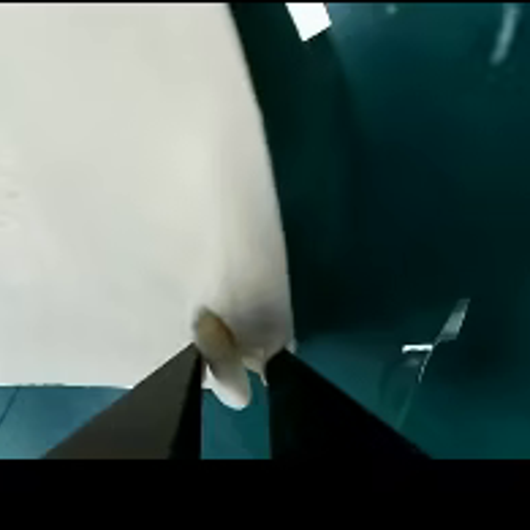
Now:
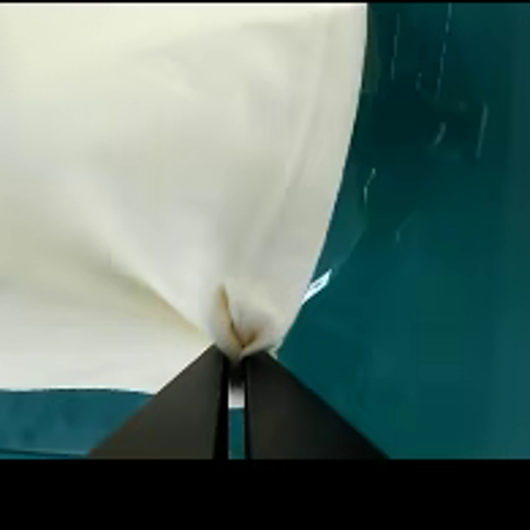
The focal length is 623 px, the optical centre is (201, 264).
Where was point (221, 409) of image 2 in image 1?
on the gripper
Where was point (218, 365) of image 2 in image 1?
on the gripper
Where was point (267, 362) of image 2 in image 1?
on the gripper
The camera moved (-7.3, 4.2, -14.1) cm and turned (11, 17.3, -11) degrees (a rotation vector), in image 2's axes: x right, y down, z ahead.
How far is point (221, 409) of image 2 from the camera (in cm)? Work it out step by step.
In image 1: it moves with the camera, so can't triangulate
Depth by eye ≈ 12.6 cm
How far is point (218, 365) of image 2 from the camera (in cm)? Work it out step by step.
In image 1: it moves with the camera, so can't triangulate
Depth by eye ≈ 14.7 cm
